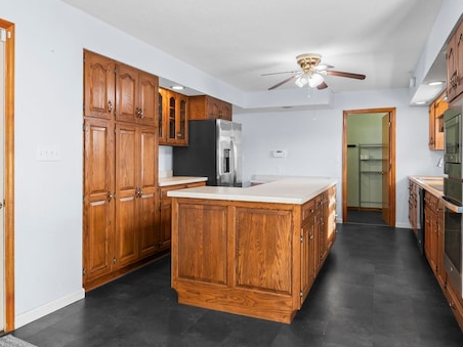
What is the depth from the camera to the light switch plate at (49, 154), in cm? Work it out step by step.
Edge pixels: (36, 153), (61, 152)
True size parallel to the image plane: about 19.6 cm
Size in the image = sqrt((61 - 36)^2 + (153 - 152)^2) = 25 px
Focal length: about 350 px
Distance from the camera = focal length * true size / size in the image = 350 * 19.6 / 25 = 274.4 cm
